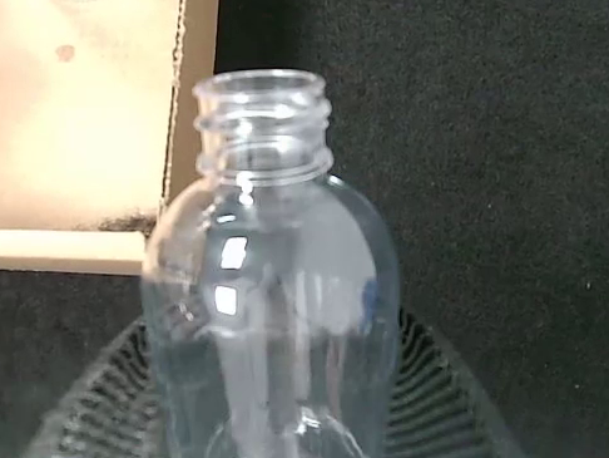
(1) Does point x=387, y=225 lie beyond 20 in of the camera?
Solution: No
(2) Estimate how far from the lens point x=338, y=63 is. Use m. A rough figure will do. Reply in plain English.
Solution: The depth of point x=338, y=63 is 0.19 m.
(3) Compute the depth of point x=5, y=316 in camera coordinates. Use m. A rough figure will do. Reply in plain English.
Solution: The camera sees point x=5, y=316 at a depth of 0.18 m.
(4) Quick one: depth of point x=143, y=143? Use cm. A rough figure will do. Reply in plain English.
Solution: From the viewpoint of this photo, point x=143, y=143 is 18 cm away.
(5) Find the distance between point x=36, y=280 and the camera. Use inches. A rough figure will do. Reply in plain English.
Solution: The distance between the lens and point x=36, y=280 is 7 in.
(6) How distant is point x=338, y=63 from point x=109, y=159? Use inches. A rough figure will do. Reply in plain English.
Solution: distance from point x=109, y=159 to point x=338, y=63 is roughly 3 in
